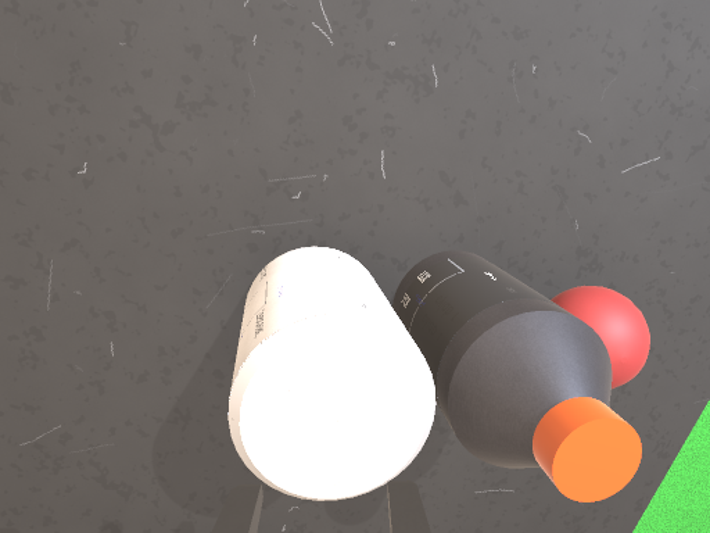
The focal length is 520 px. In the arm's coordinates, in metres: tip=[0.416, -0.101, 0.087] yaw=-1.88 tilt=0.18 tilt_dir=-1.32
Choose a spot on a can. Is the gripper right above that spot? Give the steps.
Can: at (326, 381)
Going straight down, the gripper lands at: (310, 381)
Gap right in the picture ≈ 0.005 m
Gap up in the picture ≈ 0.000 m
Picture right, in the arm's axes = (cos(yaw), sin(yaw)) = (cos(-1.88), sin(-1.88)) = (-0.304, -0.953)
Picture up, in the arm's axes = (-sin(yaw), cos(yaw)) = (0.953, -0.304)
Move = gap right · picture right + gap up · picture up = 0.005 · (-0.304, -0.953) + 0.000 · (0.953, -0.304) = (-0.002, -0.005) m
New position = tip + move = (0.416, -0.101) + (-0.002, -0.005) = (0.414, -0.106) m
Distance to move = √((-0.002)² + (-0.005)²) = 0.005 m
Lined up (within 0.02 m)? 0.005 < 0.02, so yes
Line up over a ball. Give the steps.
Ball: at (612, 326)
Going straight down, the gripper lands at: (310, 381)
Gap right in the picture ≈ 0.151 m
Gap up in the picture ≈ -0.017 m (measured in the arm's xy plane; from this camera angle, the point appears above the landing spot)
Picture right, in the arm's axes = (cos(yaw), sin(yaw)) = (cos(-1.88), sin(-1.88)) = (-0.304, -0.953)
Picture up, in the arm's axes = (-sin(yaw), cos(yaw)) = (0.953, -0.304)
Move = gap right · picture right + gap up · picture up = 0.151 · (-0.304, -0.953) + (-0.017) · (0.953, -0.304) = (-0.062, -0.139) m
New position = tip + move = (0.416, -0.101) + (-0.062, -0.139) = (0.354, -0.240) m
Distance to move = √((-0.062)² + (-0.139)²) = 0.152 m
Lined up to begin with (within 0.02 m)? 0.152 ≥ 0.02, so no
